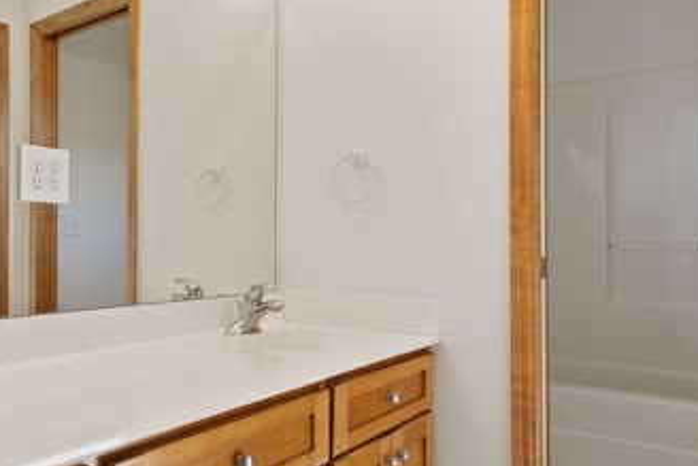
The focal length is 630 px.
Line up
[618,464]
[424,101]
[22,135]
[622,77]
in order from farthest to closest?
[622,77], [618,464], [424,101], [22,135]

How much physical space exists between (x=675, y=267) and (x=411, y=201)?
1.99 m

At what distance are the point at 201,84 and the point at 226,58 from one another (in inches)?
5.8

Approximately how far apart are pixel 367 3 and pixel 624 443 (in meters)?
1.87

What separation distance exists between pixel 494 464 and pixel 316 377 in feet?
2.51

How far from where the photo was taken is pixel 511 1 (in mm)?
1744

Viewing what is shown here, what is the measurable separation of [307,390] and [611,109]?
2.74 m

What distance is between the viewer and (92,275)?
4.66 feet

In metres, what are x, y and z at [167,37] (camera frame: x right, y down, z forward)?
(-0.51, -0.54, 1.69)

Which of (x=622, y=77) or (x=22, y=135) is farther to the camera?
(x=622, y=77)

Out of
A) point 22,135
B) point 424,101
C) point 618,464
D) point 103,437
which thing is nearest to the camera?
point 103,437

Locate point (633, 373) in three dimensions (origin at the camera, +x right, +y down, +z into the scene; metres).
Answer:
(1.32, 0.69, 3.36)

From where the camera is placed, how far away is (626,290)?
3418 millimetres

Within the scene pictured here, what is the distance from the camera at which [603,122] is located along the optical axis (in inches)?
137

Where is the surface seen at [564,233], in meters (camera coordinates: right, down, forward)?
(1.07, 0.01, 3.54)

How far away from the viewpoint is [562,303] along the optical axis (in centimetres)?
355

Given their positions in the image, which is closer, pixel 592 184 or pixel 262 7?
pixel 262 7

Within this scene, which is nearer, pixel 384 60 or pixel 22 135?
pixel 22 135

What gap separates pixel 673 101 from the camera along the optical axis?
11.0 ft

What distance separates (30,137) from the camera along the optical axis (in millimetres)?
1283

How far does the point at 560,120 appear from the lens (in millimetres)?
3587

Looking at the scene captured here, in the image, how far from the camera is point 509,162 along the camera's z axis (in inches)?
68.1

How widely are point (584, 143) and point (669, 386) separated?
123cm
